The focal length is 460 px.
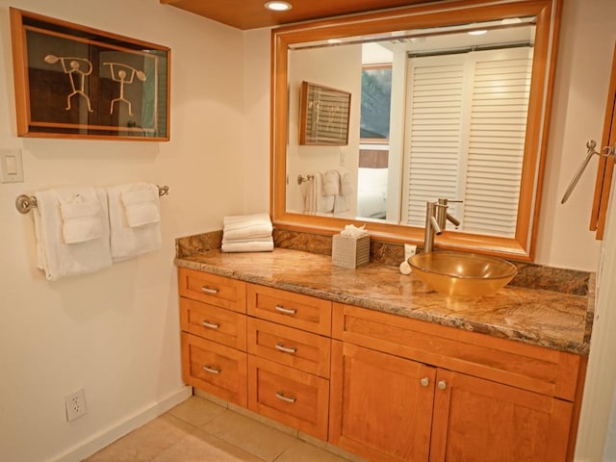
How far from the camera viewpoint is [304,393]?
82.3 inches

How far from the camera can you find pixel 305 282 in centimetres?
203

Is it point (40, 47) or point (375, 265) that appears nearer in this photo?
point (40, 47)

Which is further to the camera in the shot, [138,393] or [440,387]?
[138,393]

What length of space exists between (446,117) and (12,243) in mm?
1872

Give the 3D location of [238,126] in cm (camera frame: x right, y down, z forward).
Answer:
(-41, -61, 267)

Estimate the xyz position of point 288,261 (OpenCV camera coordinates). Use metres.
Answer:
(-0.10, 0.16, 2.39)

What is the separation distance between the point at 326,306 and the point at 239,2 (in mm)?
1440

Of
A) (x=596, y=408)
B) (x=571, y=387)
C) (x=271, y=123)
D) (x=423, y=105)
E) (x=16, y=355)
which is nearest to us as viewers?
(x=596, y=408)

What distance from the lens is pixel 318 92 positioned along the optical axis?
8.14ft

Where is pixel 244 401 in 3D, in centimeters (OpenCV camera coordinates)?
(-32, 86, 230)

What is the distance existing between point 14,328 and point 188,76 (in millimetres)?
1390

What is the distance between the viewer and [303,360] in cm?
206

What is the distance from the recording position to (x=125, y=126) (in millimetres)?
2002

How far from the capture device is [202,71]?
2398mm

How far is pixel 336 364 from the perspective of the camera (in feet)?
6.44

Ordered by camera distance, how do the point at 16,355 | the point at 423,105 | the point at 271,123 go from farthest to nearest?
1. the point at 271,123
2. the point at 423,105
3. the point at 16,355

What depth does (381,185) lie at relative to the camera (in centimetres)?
232

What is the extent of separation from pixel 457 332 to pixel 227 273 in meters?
1.10

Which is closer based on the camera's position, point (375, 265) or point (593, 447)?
point (593, 447)

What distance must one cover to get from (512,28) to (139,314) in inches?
83.7

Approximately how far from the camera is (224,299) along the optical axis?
2264mm

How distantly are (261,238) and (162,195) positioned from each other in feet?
1.94
